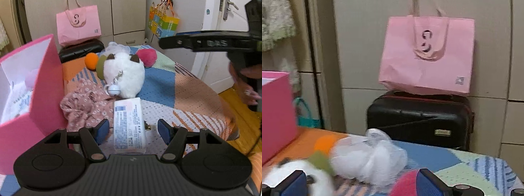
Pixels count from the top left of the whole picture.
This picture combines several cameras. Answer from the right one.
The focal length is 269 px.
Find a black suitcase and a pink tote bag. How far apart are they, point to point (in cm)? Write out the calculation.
Black suitcase: pixel (420, 120), depth ≈ 84.4 cm
Pink tote bag: pixel (427, 56), depth ≈ 85.7 cm
Offset in the image plane ≈ 21.6 cm
Depth offset = 85.7 - 84.4 = 1.3 cm
Straight-line distance = √(offset in the image plane² + depth offset²) = √(21.6² + 1.3²) = 21.6 cm
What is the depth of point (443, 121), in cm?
81.4
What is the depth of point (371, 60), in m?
1.078
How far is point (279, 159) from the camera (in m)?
0.383
